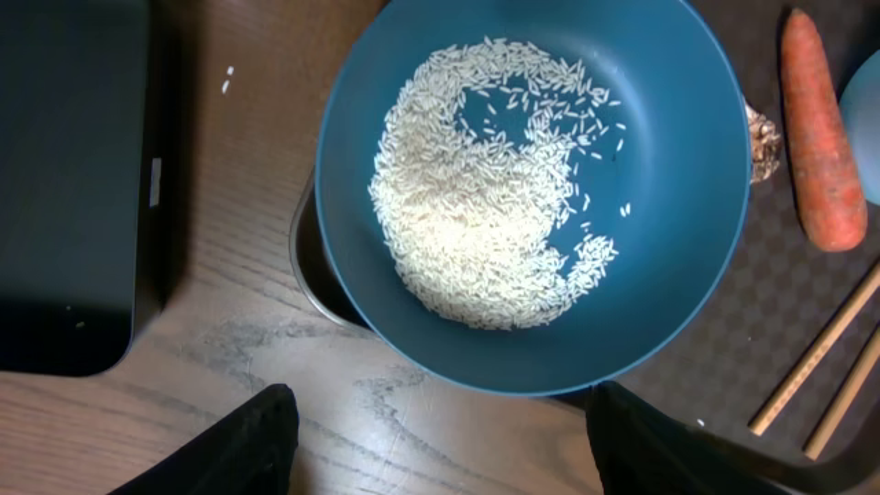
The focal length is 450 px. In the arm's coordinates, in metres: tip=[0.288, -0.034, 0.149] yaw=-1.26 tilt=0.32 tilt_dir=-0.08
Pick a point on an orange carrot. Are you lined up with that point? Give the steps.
Orange carrot: at (832, 206)
Spot straight below the gripper: (407, 268)
Gap right in the image ~ 0.234 m
Gap up in the image ~ 0.035 m
Image right, in the arm's axes = (cos(yaw), sin(yaw)) = (cos(-1.26), sin(-1.26)) = (0.306, -0.952)
Image up, in the arm's axes = (-sin(yaw), cos(yaw)) = (0.952, 0.306)
Move = gap right * image right + gap up * image up = 0.234 * (0.306, -0.952) + 0.035 * (0.952, 0.306) = (0.105, -0.212) m
Goal = tip + move = (0.288, -0.034) + (0.105, -0.212) = (0.393, -0.246) m
Distance to move = sqrt(0.105**2 + (-0.212)**2) = 0.237 m
Lined up (within 0.02 m)? 0.237 >= 0.02, so no
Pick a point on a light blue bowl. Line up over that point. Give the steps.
Light blue bowl: at (642, 40)
Spot straight below the gripper: (407, 268)
Gap right in the image ~ 0.112 m
Gap up in the image ~ 0.115 m
Image right, in the arm's axes = (cos(yaw), sin(yaw)) = (cos(-1.26), sin(-1.26)) = (0.306, -0.952)
Image up, in the arm's axes = (-sin(yaw), cos(yaw)) = (0.952, 0.306)
Move = gap right * image right + gap up * image up = 0.112 * (0.306, -0.952) + 0.115 * (0.952, 0.306) = (0.144, -0.071) m
Goal = tip + move = (0.288, -0.034) + (0.144, -0.071) = (0.432, -0.105) m
Distance to move = sqrt(0.144**2 + (-0.071)**2) = 0.161 m
Lined up already (within 0.02 m)? 0.161 >= 0.02, so no
